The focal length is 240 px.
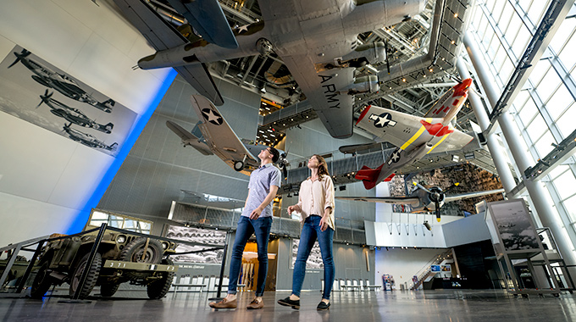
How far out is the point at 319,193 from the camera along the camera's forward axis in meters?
2.56

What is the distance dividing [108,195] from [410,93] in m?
22.6

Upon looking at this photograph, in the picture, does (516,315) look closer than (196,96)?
Yes

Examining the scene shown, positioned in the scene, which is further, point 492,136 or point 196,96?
point 492,136

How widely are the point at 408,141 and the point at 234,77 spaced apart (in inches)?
531

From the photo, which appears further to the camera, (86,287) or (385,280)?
(385,280)

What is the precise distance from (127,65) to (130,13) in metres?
1.48

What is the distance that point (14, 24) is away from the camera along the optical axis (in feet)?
16.8

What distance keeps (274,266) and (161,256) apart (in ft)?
42.0

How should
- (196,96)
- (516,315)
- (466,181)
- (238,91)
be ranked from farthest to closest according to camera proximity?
(466,181) > (238,91) > (196,96) > (516,315)

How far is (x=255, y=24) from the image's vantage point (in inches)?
240

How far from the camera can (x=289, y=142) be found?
1936 cm

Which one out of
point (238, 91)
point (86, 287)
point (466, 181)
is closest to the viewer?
point (86, 287)

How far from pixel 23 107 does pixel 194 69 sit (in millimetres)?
4396

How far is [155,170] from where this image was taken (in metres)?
12.9

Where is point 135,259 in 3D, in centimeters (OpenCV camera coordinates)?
(-200, 129, 316)

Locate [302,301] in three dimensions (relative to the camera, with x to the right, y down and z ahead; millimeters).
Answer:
(216, 2046, 3523)

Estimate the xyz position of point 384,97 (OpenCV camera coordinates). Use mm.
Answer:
(7658, -4983, 19062)

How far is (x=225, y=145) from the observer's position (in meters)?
9.48

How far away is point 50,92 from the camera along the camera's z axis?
5871mm

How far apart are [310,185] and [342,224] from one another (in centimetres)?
1615

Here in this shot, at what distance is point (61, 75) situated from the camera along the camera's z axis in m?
5.94

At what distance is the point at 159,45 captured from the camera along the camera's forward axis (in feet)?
24.0
